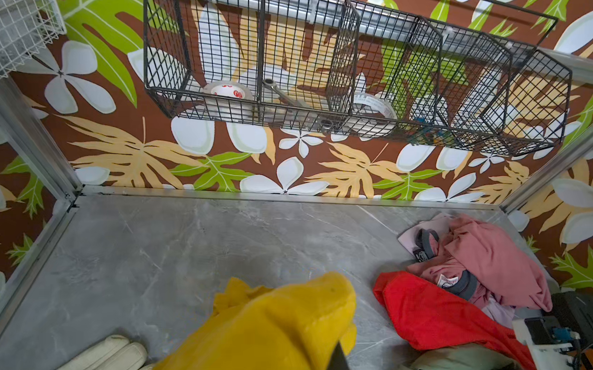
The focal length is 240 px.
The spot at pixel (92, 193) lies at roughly 0.553 metres from the camera.
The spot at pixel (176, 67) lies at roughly 0.376 metres from the camera.
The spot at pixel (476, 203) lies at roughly 0.738 metres from the camera.
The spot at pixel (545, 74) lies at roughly 0.442 metres from the camera.
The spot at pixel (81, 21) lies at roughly 0.360 metres from the camera.
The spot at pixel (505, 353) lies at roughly 0.364 metres from the camera.
